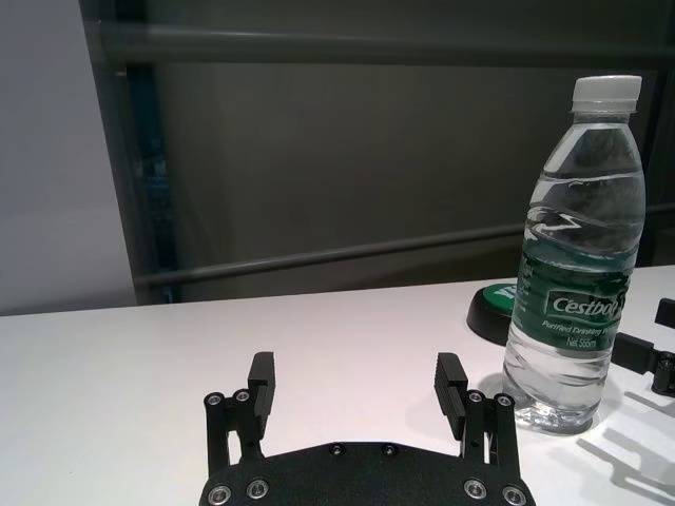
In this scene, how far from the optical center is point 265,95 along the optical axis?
2.718 ft

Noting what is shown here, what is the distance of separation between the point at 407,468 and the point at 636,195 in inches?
8.16

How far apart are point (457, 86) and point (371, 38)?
0.376 m

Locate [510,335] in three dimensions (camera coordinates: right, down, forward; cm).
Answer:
(12.5, 5.9, 29.2)

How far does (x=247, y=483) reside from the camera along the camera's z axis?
3.79 inches

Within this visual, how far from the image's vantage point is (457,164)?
3.288 feet

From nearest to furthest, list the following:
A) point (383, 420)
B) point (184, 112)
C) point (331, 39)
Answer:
1. point (383, 420)
2. point (331, 39)
3. point (184, 112)

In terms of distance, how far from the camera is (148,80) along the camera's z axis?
768 millimetres

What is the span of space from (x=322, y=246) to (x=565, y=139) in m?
0.755

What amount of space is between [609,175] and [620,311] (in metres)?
0.086

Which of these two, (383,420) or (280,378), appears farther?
(280,378)

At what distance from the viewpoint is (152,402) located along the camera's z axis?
32.4cm

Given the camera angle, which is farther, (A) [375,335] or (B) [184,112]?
(B) [184,112]

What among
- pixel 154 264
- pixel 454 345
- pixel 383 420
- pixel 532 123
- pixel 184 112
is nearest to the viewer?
pixel 383 420

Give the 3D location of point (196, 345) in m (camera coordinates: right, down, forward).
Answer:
(-0.134, 0.091, 0.404)

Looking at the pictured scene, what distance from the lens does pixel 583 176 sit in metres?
0.227

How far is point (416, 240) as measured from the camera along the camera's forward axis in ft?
2.826

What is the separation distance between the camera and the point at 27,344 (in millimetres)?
411

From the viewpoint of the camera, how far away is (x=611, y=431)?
28.3 centimetres

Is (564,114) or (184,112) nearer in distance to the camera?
(184,112)

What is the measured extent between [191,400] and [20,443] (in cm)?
11.4

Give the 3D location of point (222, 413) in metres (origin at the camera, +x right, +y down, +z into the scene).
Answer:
(-0.038, 0.054, 0.138)

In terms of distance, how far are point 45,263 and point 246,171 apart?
1.515 ft
